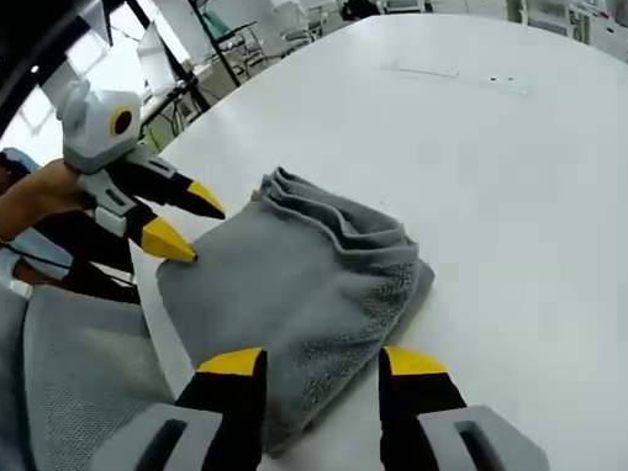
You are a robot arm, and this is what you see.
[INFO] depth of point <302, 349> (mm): 137
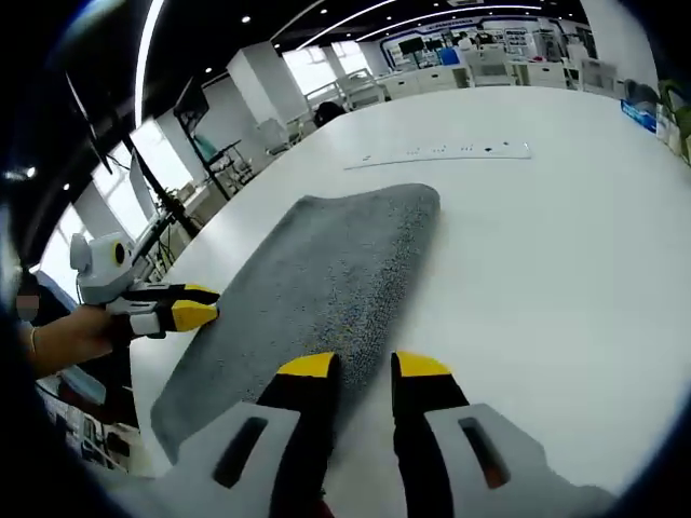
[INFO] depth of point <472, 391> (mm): 96
